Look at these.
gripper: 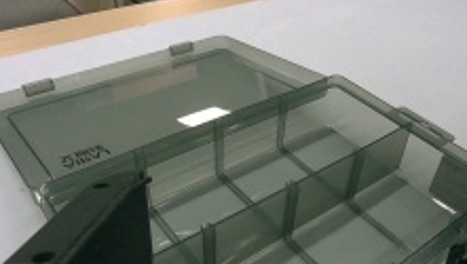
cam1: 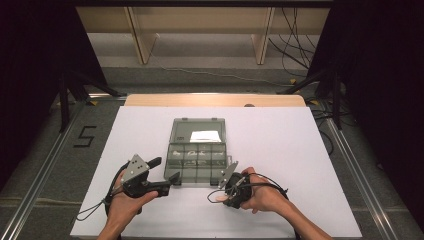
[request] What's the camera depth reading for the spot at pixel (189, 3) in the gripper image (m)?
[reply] 0.558 m
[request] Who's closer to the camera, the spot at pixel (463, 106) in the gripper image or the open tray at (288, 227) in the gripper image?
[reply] The open tray at (288, 227) in the gripper image
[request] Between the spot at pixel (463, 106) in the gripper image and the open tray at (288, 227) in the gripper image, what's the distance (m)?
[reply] 0.215 m
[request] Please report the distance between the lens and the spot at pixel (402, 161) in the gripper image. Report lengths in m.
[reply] 0.280 m
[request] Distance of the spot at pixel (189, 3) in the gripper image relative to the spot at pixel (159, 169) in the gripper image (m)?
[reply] 0.337 m
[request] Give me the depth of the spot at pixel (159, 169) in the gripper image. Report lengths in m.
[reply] 0.269 m
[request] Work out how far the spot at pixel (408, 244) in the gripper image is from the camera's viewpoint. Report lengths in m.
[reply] 0.243 m
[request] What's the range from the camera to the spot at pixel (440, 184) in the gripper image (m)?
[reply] 0.261 m
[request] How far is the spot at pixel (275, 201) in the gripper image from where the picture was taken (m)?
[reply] 0.221 m
